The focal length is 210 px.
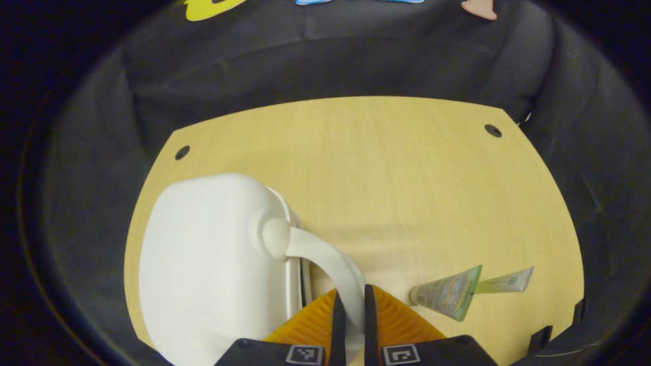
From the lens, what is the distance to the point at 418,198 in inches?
13.91

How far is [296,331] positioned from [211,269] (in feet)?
0.232

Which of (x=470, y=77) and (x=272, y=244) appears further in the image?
(x=470, y=77)

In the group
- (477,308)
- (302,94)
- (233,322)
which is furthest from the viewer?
(302,94)

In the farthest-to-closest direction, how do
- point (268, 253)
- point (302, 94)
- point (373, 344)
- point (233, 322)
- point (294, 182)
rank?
point (302, 94) > point (294, 182) > point (268, 253) > point (233, 322) > point (373, 344)

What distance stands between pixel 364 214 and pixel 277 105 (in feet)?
1.545

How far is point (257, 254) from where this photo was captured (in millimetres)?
120

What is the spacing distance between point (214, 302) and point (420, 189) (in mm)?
377

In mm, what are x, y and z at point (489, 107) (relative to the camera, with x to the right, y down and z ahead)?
(560, -331, 518)

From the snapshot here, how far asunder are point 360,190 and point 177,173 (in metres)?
0.501

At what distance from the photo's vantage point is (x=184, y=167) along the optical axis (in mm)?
487

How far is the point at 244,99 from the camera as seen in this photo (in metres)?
0.749

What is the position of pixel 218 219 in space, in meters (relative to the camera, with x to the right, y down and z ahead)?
(-0.074, 0.026, 0.127)

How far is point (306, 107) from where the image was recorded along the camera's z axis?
1.865ft

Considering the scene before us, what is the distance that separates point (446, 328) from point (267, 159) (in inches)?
20.47

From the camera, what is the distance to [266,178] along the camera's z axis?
42.4 centimetres

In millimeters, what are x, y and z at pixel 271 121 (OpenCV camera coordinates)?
(-154, -197, 546)

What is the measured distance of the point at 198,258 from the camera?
111 millimetres

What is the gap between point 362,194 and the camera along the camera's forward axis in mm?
374

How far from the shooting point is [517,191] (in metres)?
0.324

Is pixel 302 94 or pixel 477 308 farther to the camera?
pixel 302 94

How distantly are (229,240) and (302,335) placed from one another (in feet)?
0.259

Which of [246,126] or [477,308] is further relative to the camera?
[246,126]
